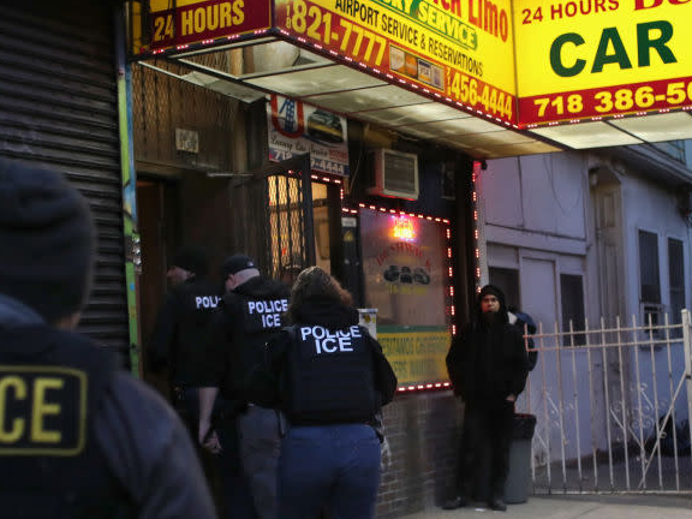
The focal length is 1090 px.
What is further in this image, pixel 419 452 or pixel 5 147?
pixel 419 452

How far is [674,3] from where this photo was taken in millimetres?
8650

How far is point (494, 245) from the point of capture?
11.5 m

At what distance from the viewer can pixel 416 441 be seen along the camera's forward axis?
926cm

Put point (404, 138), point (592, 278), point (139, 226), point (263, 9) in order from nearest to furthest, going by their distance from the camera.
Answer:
point (263, 9) → point (139, 226) → point (404, 138) → point (592, 278)

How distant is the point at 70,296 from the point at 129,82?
4.96 metres

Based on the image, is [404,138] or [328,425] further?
[404,138]

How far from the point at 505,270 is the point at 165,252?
4981 mm

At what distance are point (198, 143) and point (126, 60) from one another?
3.77 feet

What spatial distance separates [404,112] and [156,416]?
7112 mm

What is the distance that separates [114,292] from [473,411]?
3994 mm

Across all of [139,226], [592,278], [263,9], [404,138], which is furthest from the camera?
[592,278]

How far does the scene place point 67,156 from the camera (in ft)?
20.4

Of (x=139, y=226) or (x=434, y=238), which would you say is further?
(x=434, y=238)

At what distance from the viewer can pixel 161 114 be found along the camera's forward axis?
7.32 metres

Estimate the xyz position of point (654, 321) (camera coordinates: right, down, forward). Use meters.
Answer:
(4.68, 0.94, 16.36)

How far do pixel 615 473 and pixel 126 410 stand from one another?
424 inches

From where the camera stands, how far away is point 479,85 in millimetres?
8648

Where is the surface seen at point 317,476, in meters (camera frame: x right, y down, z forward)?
(-0.13, 1.02, 5.06)

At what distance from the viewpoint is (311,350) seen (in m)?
5.21

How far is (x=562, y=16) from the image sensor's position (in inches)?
358

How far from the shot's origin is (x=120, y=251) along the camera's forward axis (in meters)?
6.51

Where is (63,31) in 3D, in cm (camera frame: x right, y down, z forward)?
(-160, -129, 627)
